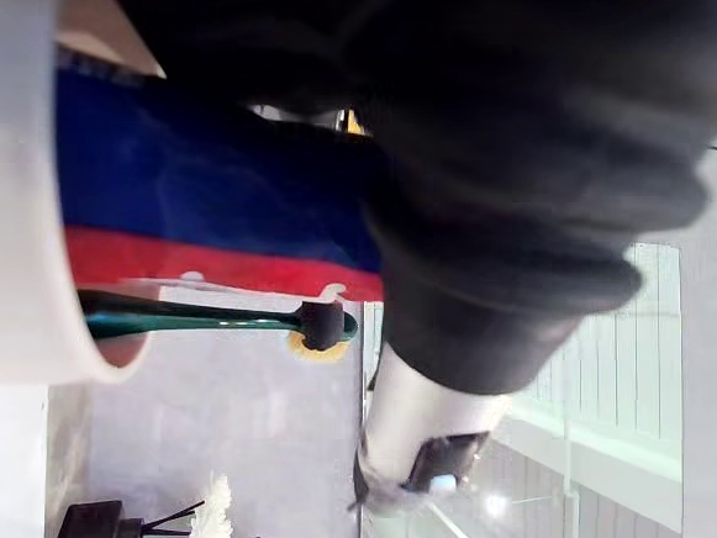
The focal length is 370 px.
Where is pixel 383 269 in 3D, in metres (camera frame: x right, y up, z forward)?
(0.005, 0.000, 0.072)

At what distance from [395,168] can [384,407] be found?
6.0cm

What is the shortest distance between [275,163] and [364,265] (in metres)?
0.026

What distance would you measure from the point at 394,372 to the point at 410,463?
0.131ft

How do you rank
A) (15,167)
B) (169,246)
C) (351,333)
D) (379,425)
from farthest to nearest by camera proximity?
(351,333) → (379,425) → (169,246) → (15,167)

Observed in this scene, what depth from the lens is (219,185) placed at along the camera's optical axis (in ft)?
0.222

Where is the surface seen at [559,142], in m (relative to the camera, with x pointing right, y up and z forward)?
(0.031, 0.019, 0.057)

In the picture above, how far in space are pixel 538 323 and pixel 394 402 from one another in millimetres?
40

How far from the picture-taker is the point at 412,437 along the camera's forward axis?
0.095 meters

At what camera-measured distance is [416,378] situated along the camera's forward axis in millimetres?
79

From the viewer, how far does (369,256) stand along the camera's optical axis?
0.076 meters

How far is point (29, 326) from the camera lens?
0.217ft

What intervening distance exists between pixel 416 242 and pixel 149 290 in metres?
0.059

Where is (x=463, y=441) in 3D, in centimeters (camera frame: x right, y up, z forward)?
(2.8, -4.5, 9.7)

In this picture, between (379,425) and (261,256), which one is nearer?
(261,256)

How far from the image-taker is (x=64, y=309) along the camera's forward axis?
0.212 feet

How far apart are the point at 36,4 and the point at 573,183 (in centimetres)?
7.3

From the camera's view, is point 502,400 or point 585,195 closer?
point 585,195

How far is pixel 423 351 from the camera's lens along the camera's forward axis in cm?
7.5

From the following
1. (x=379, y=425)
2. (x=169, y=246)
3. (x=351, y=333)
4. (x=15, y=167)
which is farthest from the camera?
(x=351, y=333)

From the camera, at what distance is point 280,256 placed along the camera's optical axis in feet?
0.249

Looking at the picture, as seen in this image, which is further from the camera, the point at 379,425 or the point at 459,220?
the point at 379,425

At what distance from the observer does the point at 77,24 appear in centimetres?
6.3
